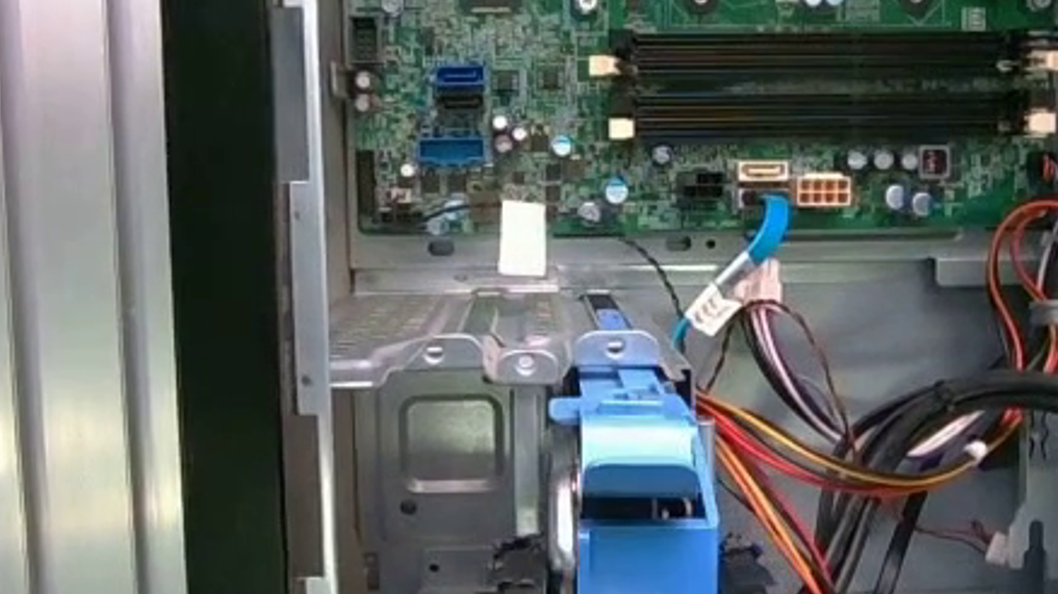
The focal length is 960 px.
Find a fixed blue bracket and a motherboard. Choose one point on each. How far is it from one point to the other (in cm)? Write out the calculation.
Fixed blue bracket: at (648, 525), depth ≈ 14.2 cm
Motherboard: at (643, 10), depth ≈ 33.3 cm
Gap in the image plane ≈ 12.2 cm
Depth gap = 33.3 − 14.2 = 19.1 cm
Distance = √(gap in the image plane² + depth gap²) = √(12.2² + 19.1²) = 22.7 cm
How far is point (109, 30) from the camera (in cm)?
34.5
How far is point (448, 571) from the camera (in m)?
0.359
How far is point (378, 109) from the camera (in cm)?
33.1
